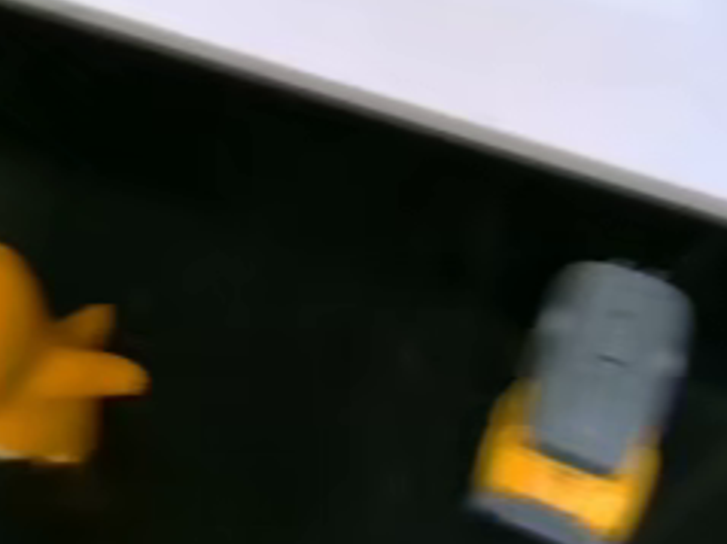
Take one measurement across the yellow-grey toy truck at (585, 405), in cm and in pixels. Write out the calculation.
Physical span ≈ 11.0 cm
Edge pixels: (542, 538), (632, 267)
Span in pixels = √((632 - 542)² + (538 - 267)²) = 286 px
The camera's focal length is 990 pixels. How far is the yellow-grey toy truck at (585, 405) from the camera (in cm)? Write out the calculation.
Depth = focal length · physical span / span in pixels = 990 · 11.0 / 286 = 38.1 cm
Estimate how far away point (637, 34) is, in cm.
41.5
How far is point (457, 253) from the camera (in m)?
0.473
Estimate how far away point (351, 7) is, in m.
0.431
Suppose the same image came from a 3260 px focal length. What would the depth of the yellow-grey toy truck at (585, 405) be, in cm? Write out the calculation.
Depth = focal length · physical span / span in pixels = 3260 · 11.0 / 286 = 125.4 cm
